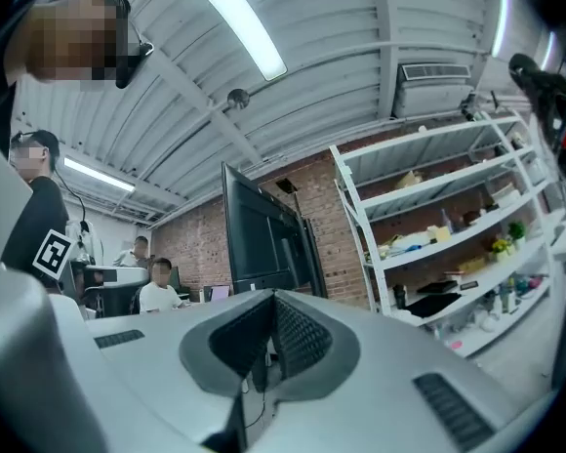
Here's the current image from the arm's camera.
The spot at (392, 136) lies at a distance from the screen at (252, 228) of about 7 ft.
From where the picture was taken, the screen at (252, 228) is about 2 ft away.
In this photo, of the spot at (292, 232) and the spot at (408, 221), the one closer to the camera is the spot at (292, 232).
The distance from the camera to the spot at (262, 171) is 7 ft.
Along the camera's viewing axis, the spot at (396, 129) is 5 ft out.
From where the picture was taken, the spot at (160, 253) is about 9 ft away.
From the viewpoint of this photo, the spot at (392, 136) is 5 ft away.
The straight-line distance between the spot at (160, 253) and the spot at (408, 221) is 15 ft.
